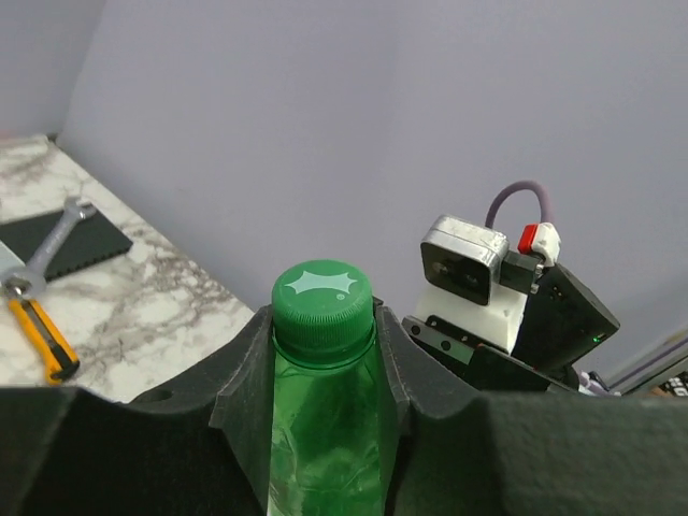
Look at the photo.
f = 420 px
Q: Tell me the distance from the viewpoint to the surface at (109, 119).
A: 30.1 inches
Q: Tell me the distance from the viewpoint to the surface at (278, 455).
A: 5.4 inches
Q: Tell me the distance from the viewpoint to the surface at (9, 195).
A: 24.7 inches
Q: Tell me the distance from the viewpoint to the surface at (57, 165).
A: 28.9 inches
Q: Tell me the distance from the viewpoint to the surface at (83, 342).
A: 21.3 inches
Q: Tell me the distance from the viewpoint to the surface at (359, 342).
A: 4.8 inches
